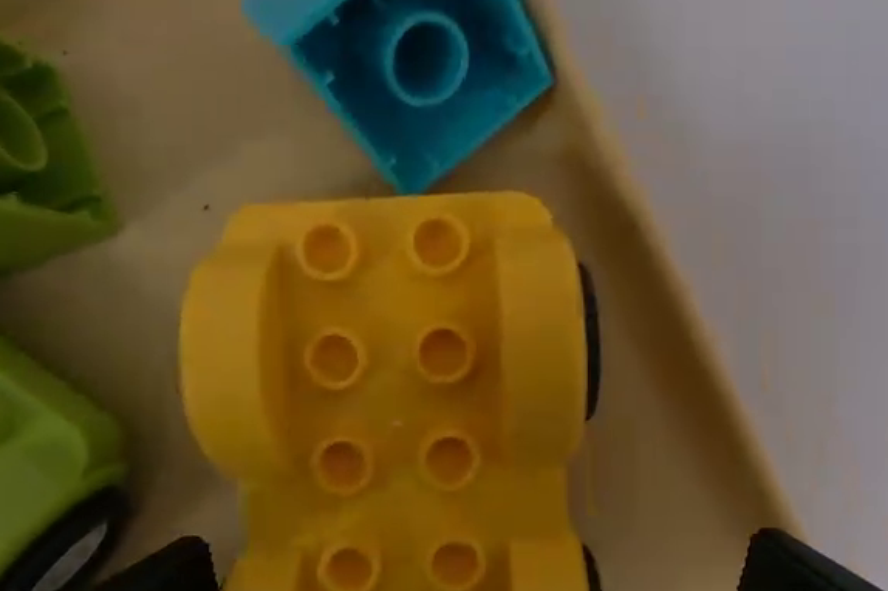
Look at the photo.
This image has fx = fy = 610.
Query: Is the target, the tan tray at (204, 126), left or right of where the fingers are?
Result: Left
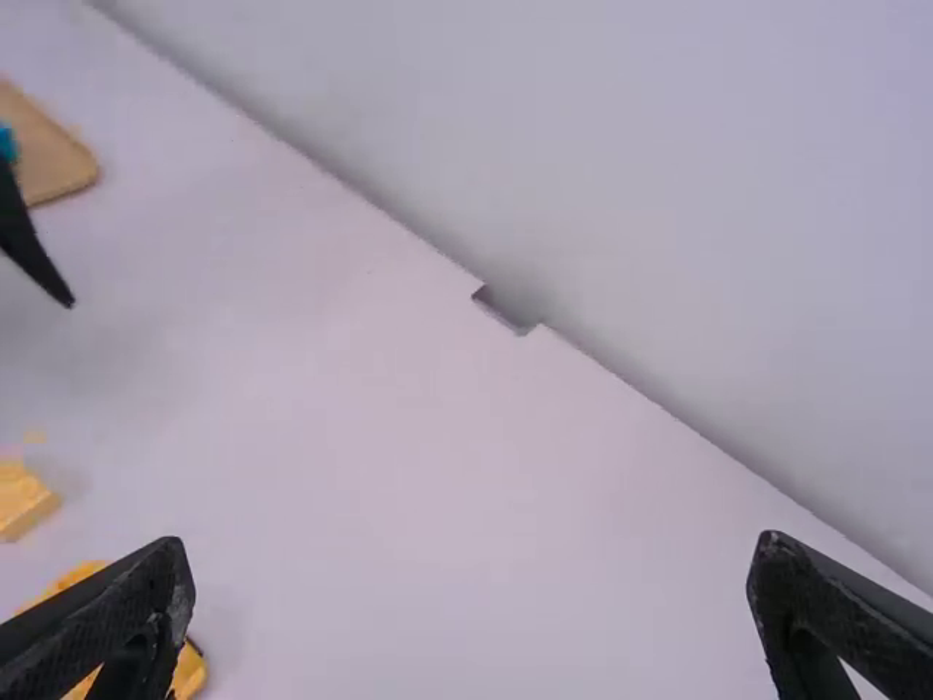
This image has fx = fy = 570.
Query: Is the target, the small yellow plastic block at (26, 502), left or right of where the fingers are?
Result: Left
